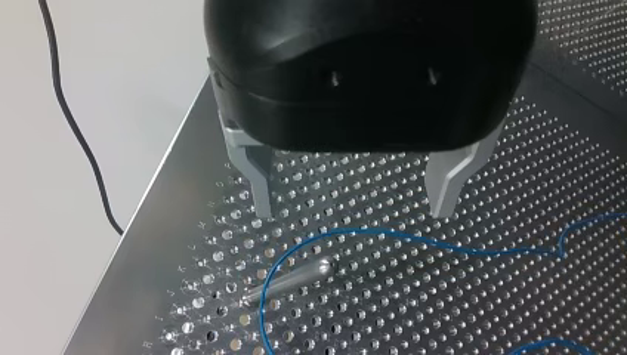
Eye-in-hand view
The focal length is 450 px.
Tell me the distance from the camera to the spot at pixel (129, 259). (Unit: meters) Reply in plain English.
The camera is 0.348 m from the spot at pixel (129, 259).
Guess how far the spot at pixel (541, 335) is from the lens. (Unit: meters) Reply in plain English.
It's roughly 0.489 m from the lens.
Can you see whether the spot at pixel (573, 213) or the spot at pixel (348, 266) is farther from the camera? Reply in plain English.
My answer is the spot at pixel (573, 213).
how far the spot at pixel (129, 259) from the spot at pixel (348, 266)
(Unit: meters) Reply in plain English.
About 0.189 m.
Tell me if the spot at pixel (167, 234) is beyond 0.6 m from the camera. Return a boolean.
False
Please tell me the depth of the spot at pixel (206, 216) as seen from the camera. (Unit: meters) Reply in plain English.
The camera is 0.382 m from the spot at pixel (206, 216).
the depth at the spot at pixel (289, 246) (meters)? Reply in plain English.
Around 0.403 m.
